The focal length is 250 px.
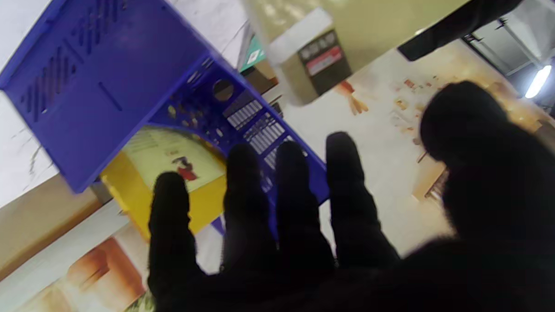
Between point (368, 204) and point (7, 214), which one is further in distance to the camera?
point (7, 214)

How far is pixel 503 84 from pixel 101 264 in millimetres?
1099

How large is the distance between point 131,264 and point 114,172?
15.34 inches

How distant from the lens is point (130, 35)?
0.180 metres

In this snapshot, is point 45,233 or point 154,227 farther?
point 45,233

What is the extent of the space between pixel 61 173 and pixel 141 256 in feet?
1.246

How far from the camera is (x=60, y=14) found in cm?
18.8

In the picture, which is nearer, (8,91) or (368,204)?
(368,204)

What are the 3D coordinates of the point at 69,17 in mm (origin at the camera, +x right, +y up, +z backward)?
(-162, 107, -186)

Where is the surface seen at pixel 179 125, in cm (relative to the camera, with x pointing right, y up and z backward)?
(-10.3, 3.2, -26.0)

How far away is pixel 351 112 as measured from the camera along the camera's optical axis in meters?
0.644

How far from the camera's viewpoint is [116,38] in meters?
0.181

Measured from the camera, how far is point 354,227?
3.90 inches

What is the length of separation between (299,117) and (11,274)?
0.669 metres

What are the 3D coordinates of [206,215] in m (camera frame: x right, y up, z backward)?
(-0.074, -0.061, -0.257)

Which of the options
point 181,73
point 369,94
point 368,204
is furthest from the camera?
point 369,94

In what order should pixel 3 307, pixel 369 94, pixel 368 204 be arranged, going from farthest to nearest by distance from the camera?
pixel 369 94 → pixel 3 307 → pixel 368 204

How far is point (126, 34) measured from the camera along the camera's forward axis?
180 mm

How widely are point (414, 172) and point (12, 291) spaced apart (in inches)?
34.37

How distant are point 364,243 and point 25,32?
29.1 centimetres

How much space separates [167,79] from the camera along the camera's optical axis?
0.580 ft

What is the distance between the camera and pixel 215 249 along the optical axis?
53.1cm

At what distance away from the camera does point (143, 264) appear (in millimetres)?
494
